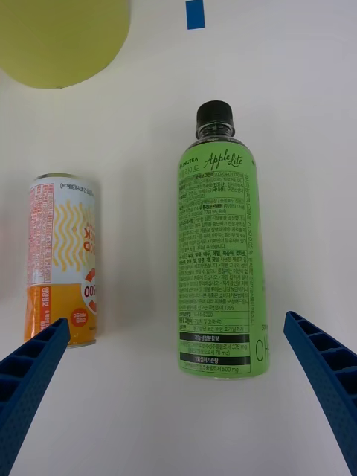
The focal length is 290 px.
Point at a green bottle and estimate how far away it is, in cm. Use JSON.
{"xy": [218, 250], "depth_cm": 19.0}
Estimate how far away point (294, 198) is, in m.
0.259
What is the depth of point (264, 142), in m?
0.273
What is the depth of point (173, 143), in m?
0.280
